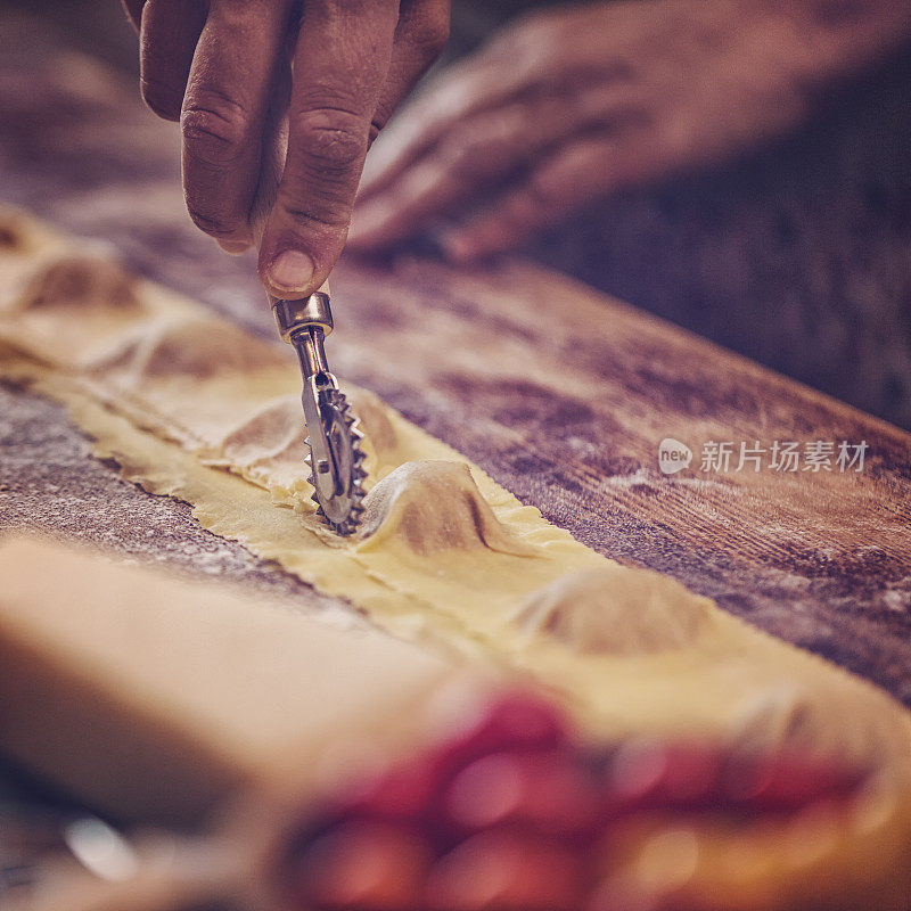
please estimate depth for the cutter handle
Maybe 297 millimeters.
How far is the ravioli cutter from where the picture was taken?
Looks like 294 millimeters.
Work out how far the cutter handle located at <303, 313> is from the ravioli cutter located at <325, 413>.
Roughly 23 millimeters.
